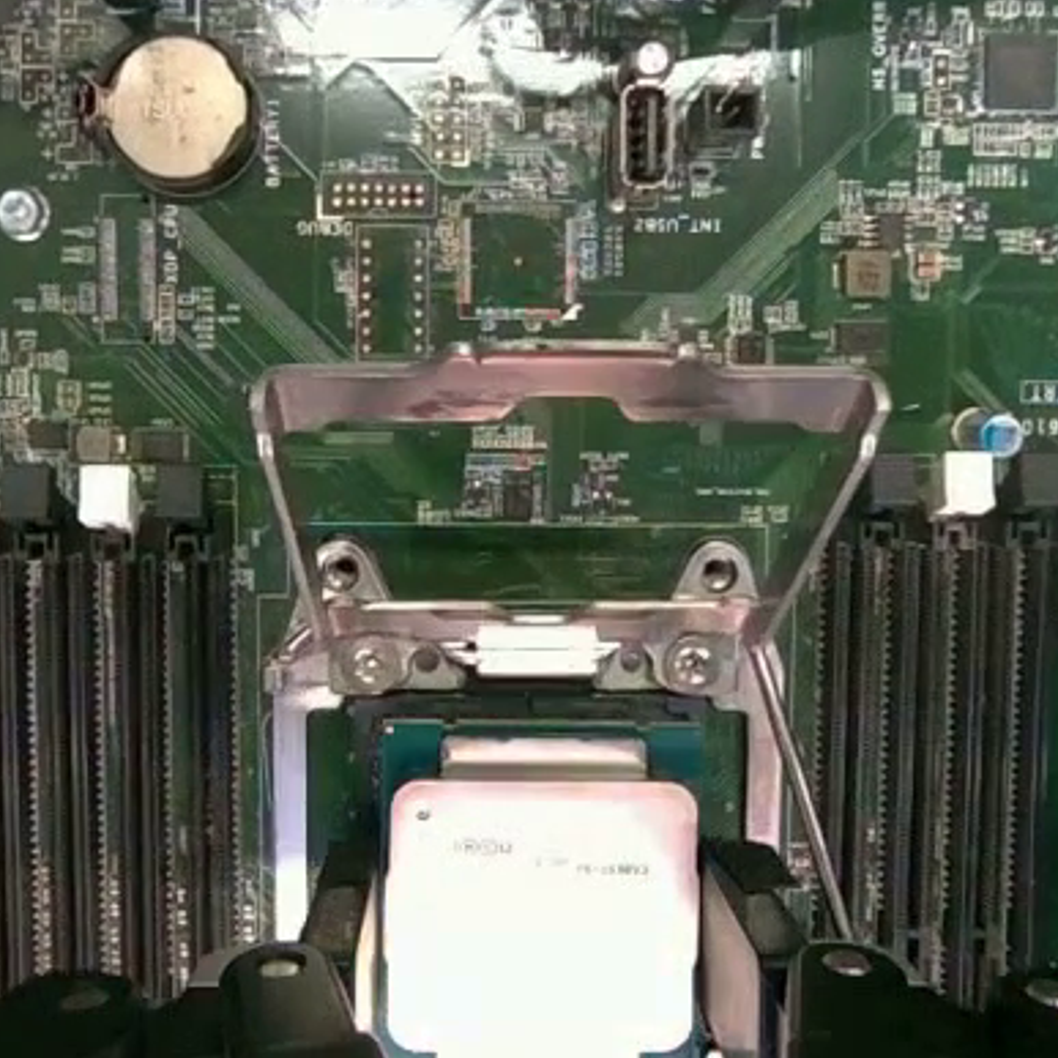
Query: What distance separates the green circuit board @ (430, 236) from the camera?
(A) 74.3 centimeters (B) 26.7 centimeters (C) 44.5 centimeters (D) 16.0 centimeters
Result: D
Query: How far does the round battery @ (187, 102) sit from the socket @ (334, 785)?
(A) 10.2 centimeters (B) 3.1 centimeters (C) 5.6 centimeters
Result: A
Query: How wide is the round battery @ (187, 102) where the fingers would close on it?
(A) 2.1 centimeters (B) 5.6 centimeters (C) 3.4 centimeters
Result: A
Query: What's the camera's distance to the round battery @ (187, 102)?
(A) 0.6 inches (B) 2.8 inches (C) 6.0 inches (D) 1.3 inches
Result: C
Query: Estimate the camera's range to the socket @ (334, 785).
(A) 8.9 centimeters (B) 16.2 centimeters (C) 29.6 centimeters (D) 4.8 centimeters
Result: B
